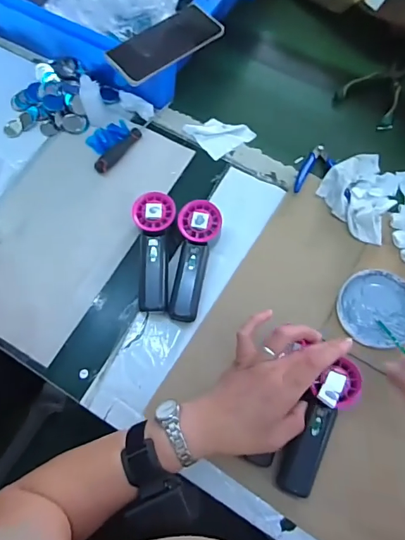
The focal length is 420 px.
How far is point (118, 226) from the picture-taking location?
612 millimetres

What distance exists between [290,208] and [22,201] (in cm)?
38.9

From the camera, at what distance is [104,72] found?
0.682 meters

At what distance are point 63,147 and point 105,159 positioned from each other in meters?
0.079

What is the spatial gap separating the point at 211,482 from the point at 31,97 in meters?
0.628

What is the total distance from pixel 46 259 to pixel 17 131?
0.237 metres

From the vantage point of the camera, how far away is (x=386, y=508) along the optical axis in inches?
19.41

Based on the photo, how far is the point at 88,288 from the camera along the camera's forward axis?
0.579 meters

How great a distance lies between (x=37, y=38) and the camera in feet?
2.271

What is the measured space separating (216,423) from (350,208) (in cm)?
35.8

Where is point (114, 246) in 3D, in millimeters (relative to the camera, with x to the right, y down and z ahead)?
(-126, -33, 603)

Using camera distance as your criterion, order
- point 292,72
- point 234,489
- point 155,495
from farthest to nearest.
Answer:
1. point 292,72
2. point 234,489
3. point 155,495

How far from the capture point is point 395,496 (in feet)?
1.608

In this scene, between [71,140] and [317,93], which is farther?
[317,93]

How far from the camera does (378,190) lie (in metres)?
0.611

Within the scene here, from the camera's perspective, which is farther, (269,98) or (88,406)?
(269,98)

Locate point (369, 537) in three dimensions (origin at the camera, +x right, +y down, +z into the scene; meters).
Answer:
(0.190, 0.304, 0.495)

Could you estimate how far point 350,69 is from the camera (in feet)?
2.628

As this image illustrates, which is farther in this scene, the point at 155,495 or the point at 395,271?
the point at 395,271

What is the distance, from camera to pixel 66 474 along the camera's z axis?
16.39 inches

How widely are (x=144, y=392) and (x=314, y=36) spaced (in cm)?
73.1

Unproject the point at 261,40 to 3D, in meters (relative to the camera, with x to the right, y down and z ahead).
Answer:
(0.119, -0.467, 0.853)

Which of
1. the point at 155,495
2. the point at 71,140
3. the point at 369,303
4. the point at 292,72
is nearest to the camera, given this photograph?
the point at 155,495
